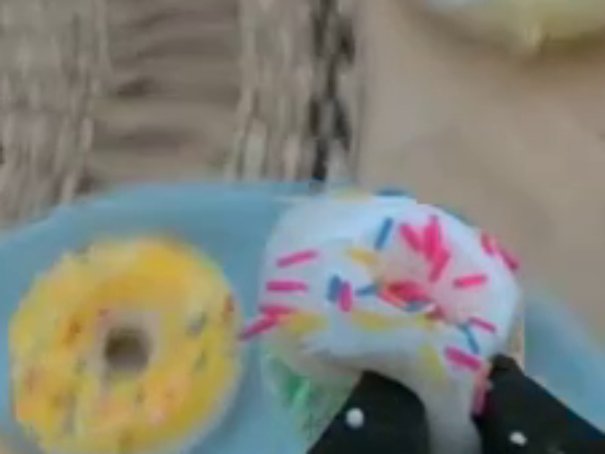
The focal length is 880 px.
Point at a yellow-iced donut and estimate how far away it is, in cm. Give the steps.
Location: (127, 315)
Edge pixels: (12, 355), (237, 355)
Size in pixels = 237 − 12 = 225 px
True size ≈ 4.7 cm
Depth = focal length × true size ÷ size in pixels = 880 × 4.7 ÷ 225 = 18.4 cm
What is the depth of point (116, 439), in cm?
17.2
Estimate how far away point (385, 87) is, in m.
0.232
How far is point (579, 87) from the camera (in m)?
0.228
